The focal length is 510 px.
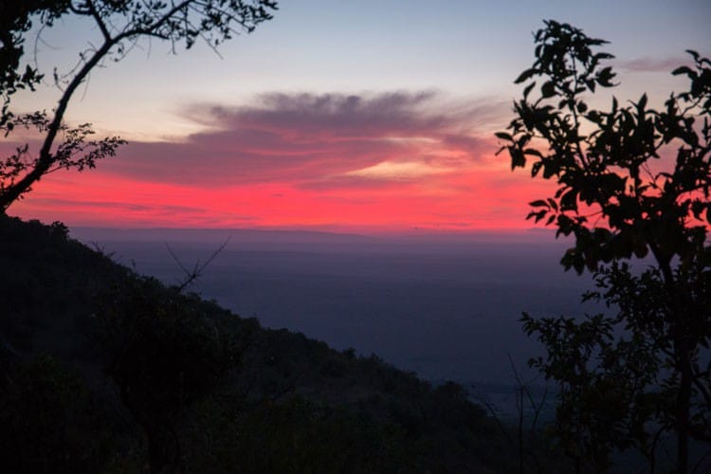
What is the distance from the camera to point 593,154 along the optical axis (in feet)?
11.8

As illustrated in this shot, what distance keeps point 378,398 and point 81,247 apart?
81.0ft

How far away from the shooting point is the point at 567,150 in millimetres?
3613

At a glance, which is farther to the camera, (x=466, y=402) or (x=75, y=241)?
(x=75, y=241)

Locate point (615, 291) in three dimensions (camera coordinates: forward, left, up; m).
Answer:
(6.64, -3.41, -0.71)

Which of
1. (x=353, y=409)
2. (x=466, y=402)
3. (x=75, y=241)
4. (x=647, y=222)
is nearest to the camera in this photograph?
(x=647, y=222)

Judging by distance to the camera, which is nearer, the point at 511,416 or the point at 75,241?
the point at 75,241

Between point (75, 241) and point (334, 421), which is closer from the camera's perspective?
point (334, 421)

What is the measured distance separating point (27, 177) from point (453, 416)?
24.3 metres

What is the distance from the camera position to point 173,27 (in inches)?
437

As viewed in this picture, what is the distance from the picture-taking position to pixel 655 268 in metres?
6.30

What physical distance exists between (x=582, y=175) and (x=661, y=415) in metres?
2.91

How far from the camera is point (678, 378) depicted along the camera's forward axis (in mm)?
5855

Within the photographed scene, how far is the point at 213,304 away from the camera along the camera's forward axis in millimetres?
37750

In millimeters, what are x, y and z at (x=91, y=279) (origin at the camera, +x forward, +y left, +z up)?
(31562, 16450, -2628)

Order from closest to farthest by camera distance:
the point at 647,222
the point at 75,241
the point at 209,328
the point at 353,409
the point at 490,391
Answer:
the point at 647,222, the point at 209,328, the point at 353,409, the point at 75,241, the point at 490,391

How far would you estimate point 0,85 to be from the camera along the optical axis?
9523 millimetres

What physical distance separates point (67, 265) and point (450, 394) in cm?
2638

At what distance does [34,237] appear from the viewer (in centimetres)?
3516

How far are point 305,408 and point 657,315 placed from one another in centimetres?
1325

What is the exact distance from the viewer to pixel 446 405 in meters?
29.3

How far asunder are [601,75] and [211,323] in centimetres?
906

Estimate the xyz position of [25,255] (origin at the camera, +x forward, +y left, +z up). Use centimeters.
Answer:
(3259, 2126, -119)
